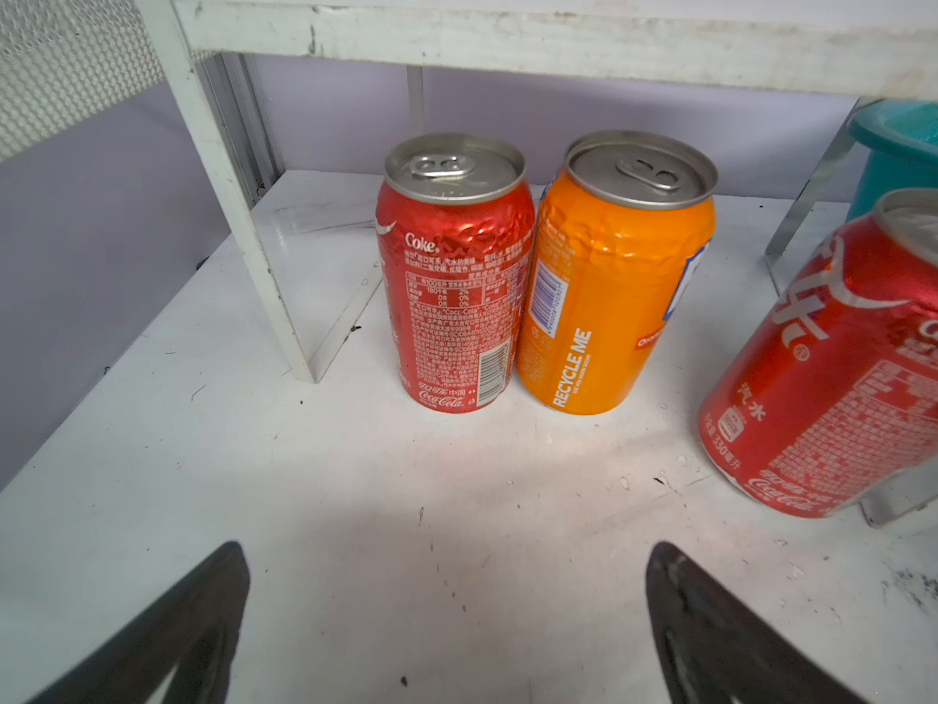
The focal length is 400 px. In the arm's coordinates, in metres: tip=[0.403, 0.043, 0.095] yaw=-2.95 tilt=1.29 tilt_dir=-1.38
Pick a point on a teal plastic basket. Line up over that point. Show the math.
Teal plastic basket: pixel (897, 121)
Spot straight below the gripper: (453, 657)
Error right in the picture: about 0.231 m
Error up in the picture: about 0.181 m
Picture right, in the arm's axes = (cos(yaw), sin(yaw)) = (cos(-2.95), sin(-2.95)) = (-0.982, -0.190)
Picture up, in the arm's axes = (-sin(yaw), cos(yaw)) = (0.190, -0.982)
Move = error right * picture right + error up * picture up = 0.231 * (-0.982, -0.190) + 0.181 * (0.190, -0.982) = (-0.192, -0.222) m
New position = tip + move = (0.403, 0.043) + (-0.192, -0.222) = (0.211, -0.179) m
Distance to move = sqrt((-0.192)^2 + (-0.222)^2) = 0.294 m
Lined up before the move (within 0.02 m)? 0.294 >= 0.02, so no
